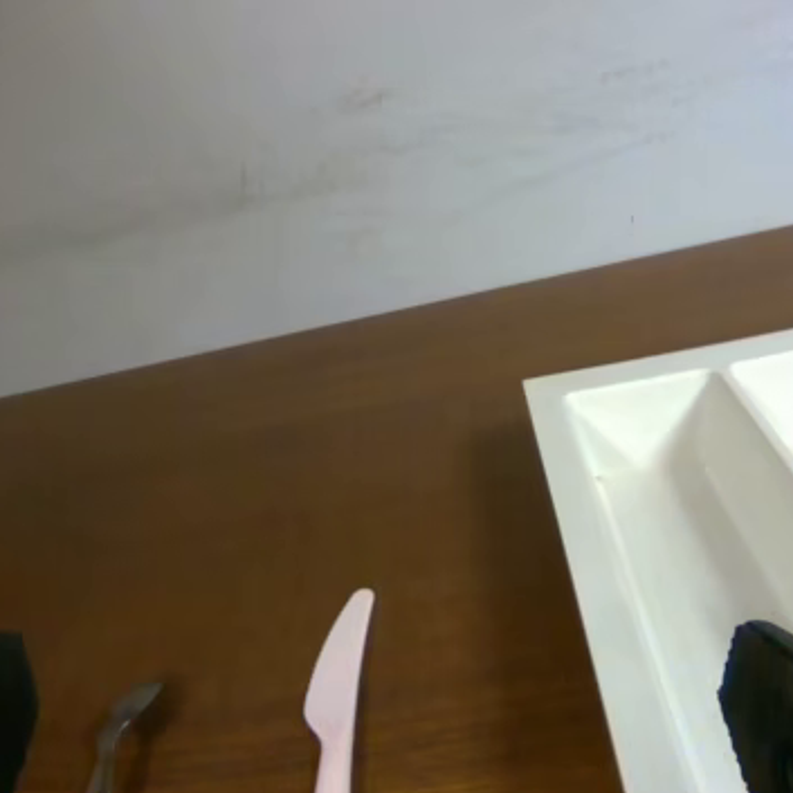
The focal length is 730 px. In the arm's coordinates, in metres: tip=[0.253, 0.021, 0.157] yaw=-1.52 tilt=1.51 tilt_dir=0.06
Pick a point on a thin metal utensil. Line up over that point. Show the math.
Thin metal utensil: at (129, 706)
Spot straight below the gripper: below the image
Offset right in the image ~ -0.150 m
Offset up in the image ~ 0.139 m
Image right, in the arm's axes = (cos(yaw), sin(yaw)) = (cos(-1.52), sin(-1.52)) = (0.051, -0.999)
Image up, in the arm's axes = (-sin(yaw), cos(yaw)) = (0.999, 0.051)
Move = offset right * image right + offset up * image up = -0.150 * (0.051, -0.999) + 0.139 * (0.999, 0.051) = (0.131, 0.157) m
New position = tip + move = (0.253, 0.021) + (0.131, 0.157) = (0.384, 0.178) m
Length of the move = sqrt(0.131**2 + 0.157**2) = 0.204 m
Lined up already (within 0.02 m)? 0.204 >= 0.02, so no
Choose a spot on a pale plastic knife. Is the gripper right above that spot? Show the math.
Pale plastic knife: at (329, 711)
Spot straight below the gripper: below the image
Offset right in the image ~ -0.062 m
Offset up in the image ~ 0.124 m
Image right, in the arm's axes = (cos(yaw), sin(yaw)) = (cos(-1.52), sin(-1.52)) = (0.051, -0.999)
Image up, in the arm's axes = (-sin(yaw), cos(yaw)) = (0.999, 0.051)
Move = offset right * image right + offset up * image up = -0.062 * (0.051, -0.999) + 0.124 * (0.999, 0.051) = (0.121, 0.068) m
New position = tip + move = (0.253, 0.021) + (0.121, 0.068) = (0.374, 0.089) m
Length of the move = sqrt(0.121**2 + 0.068**2) = 0.139 m
Lined up (within 0.02 m)? 0.139 >= 0.02, so no
